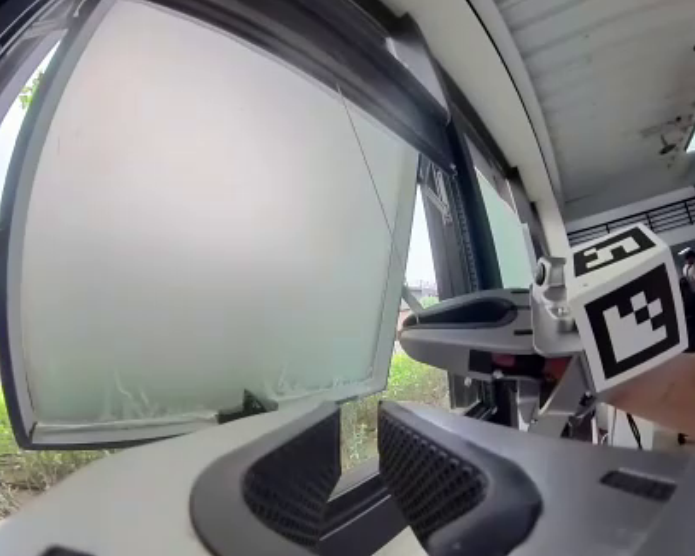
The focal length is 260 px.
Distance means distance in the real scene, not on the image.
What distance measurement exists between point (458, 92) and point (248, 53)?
1.38 m

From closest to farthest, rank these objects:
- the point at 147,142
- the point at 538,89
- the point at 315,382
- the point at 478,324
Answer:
the point at 478,324
the point at 147,142
the point at 315,382
the point at 538,89

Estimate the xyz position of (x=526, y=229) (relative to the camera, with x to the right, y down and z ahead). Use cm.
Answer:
(146.1, -40.3, 182.1)

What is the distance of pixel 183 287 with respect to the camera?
0.39 meters

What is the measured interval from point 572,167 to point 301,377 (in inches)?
134.77

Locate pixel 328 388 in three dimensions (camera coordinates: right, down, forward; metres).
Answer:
(-0.048, 0.278, 0.616)

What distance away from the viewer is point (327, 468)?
0.289ft

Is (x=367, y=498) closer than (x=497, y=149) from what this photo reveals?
Yes

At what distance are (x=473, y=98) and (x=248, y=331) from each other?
1750mm

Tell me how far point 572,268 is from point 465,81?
1621mm

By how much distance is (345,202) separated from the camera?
0.60 metres

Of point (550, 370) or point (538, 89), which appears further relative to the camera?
point (538, 89)

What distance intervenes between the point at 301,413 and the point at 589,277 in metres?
0.16

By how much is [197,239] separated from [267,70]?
36.4 cm

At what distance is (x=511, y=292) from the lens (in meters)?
0.20

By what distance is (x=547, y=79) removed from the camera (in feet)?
4.04

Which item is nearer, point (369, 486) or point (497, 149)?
point (369, 486)

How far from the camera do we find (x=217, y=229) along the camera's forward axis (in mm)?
415

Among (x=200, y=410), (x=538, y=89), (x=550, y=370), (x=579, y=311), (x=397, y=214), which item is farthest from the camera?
(x=538, y=89)

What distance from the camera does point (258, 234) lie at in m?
0.47

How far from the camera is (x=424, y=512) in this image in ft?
0.23

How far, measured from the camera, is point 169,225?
36.2cm

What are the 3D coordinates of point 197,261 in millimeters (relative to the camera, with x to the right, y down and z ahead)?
(-251, -27, 398)
